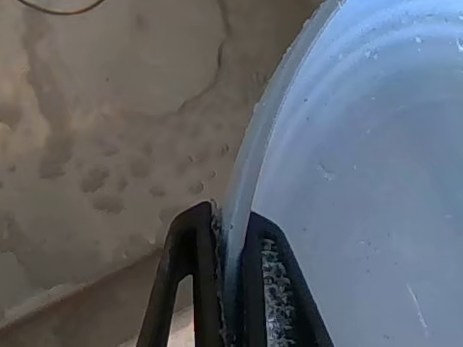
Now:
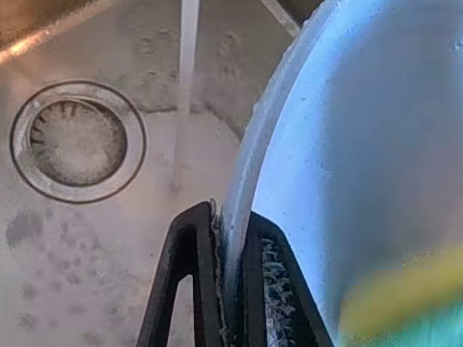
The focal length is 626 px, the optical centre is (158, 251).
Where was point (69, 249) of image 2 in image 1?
[30, 56]
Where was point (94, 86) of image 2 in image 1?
out of view
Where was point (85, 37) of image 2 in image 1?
out of view
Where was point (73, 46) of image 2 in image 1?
out of view
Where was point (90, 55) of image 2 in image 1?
out of view
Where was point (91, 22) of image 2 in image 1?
out of view
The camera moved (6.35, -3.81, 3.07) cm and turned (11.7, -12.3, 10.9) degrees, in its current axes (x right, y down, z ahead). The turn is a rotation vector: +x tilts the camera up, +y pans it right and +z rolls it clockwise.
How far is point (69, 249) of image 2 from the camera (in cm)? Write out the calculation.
In image 1: (30, 56)
Lens distortion: small
Without the rotation = (30, 56) rotated by (-11.7, 12.3, -10.9) degrees = (147, 206)
Parallax in x = 147 − 69 = 78 px
Pixels from centre = 147 − 158 = -11 px
Depth = (focal length × move right − pixels from centre × move ahead) / parallax = (626 × 6.35 − (-11) × 3.07) / 78 = (3975.1 − (-33.77)) / 78 = 4008.87 / 78 = 51.4 cm
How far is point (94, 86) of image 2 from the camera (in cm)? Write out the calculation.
In image 1: out of view, so can't triangulate
Depth ≈ 56.2 cm
